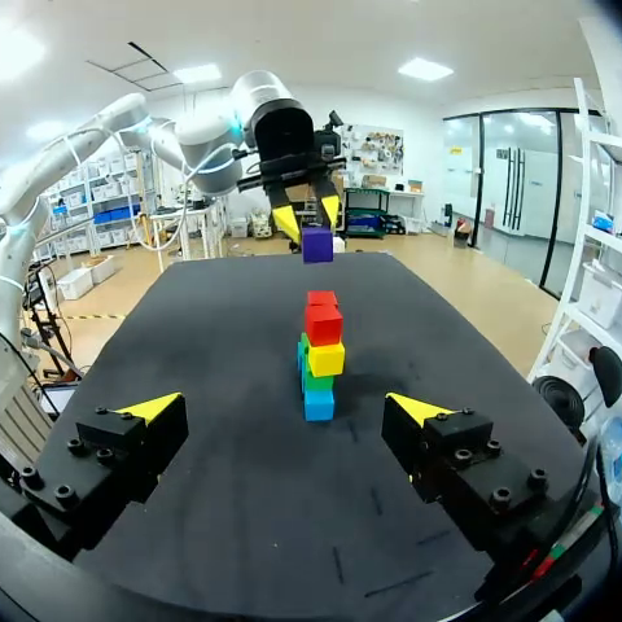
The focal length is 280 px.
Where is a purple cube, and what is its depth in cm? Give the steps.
Location: (316, 244)
Edge pixels: (316, 227), (318, 262)
Apparent size = √((318 - 316)² + (262 - 227)²) = 35 px
Actual size ≈ 3.4 cm
Depth = focal length × actual size / apparent size = 280 × 3.4 / 35 = 27.2 cm
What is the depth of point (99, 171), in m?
3.296
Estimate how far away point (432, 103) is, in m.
3.560
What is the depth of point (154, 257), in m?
3.293
